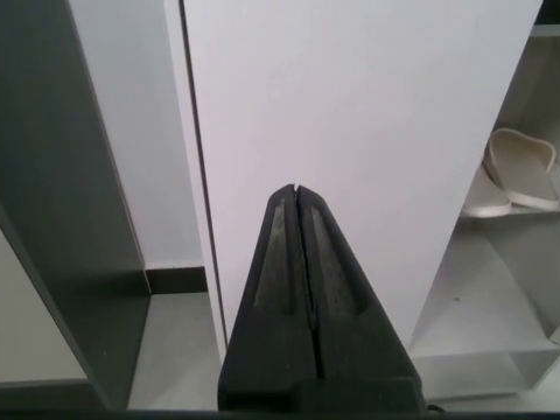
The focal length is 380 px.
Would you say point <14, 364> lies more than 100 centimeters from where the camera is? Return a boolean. False
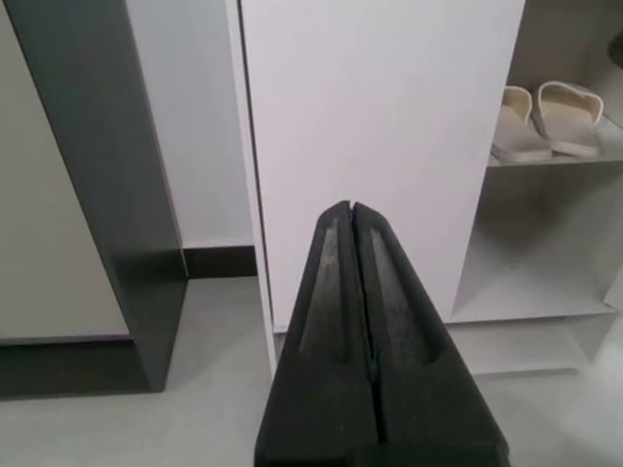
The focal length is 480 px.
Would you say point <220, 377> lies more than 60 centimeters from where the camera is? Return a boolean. True
